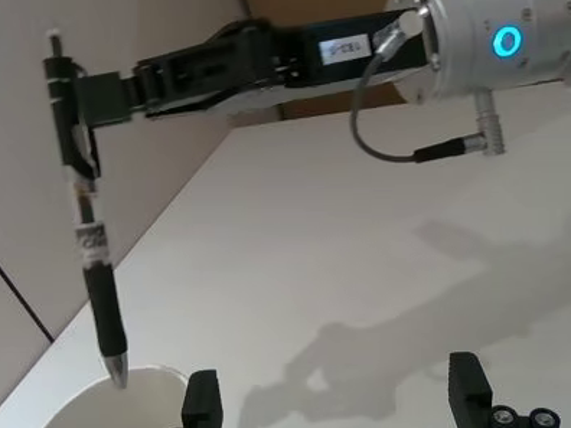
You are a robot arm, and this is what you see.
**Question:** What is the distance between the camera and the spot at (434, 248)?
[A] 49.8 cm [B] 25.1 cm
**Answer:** A

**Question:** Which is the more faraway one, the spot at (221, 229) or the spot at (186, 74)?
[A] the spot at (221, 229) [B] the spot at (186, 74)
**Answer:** A

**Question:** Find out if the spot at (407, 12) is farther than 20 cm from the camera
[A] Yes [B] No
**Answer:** A

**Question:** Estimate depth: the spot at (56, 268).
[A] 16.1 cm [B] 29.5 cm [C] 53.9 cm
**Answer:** C

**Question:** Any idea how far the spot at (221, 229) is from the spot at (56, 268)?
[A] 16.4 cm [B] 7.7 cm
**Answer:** A

